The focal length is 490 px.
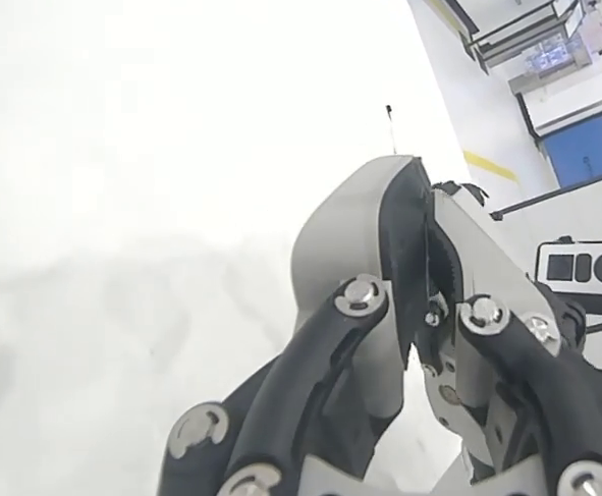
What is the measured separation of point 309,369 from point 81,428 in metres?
0.133

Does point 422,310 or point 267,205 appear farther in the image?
point 267,205

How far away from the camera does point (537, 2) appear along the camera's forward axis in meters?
3.458

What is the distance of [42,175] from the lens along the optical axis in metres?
0.202

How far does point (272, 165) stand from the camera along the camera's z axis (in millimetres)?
307

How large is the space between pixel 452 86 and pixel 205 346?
10.416 ft

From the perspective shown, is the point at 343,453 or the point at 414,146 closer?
the point at 343,453

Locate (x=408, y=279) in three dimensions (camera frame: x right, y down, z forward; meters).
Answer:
(0.027, 0.008, 0.115)

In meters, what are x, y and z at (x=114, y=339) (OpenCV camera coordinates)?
(-0.067, 0.033, 0.204)

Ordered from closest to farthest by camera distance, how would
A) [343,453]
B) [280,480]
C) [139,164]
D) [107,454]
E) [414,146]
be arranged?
1. [280,480]
2. [343,453]
3. [107,454]
4. [139,164]
5. [414,146]

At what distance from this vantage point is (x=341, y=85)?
1.359ft

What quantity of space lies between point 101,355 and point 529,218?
3.656ft

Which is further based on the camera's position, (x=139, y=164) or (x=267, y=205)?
(x=267, y=205)

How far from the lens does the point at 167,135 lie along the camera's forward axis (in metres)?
0.251

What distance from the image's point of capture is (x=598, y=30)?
3.229m

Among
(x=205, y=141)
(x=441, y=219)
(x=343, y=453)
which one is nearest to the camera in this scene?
(x=343, y=453)

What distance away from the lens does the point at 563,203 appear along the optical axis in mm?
1024

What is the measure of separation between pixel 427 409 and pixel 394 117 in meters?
0.297

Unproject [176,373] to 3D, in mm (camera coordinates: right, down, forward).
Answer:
(-48, 50, 218)

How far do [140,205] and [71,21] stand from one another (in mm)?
88

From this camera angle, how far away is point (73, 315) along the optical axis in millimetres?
196

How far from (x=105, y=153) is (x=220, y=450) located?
0.175 meters

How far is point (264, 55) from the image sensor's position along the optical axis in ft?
1.093
